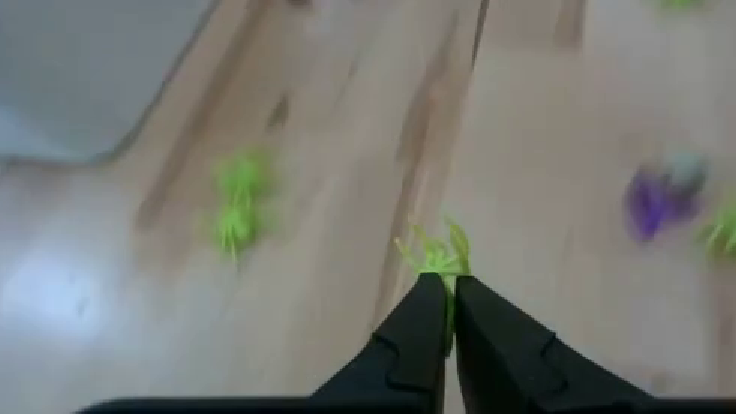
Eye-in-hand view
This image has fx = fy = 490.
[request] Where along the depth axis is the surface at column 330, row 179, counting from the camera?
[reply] 7.8 inches.
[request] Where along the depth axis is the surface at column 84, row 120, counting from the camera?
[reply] 8.7 inches.
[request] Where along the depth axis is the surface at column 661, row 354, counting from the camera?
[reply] 5.2 inches.
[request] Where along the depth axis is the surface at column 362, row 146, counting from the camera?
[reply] 8.0 inches.
